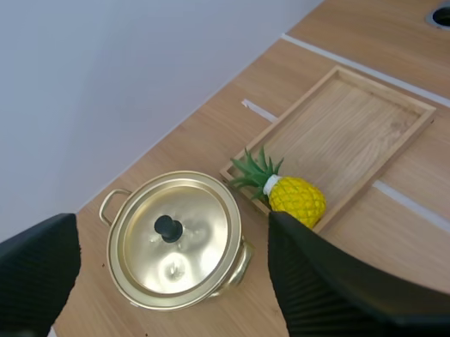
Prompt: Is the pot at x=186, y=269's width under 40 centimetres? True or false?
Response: true

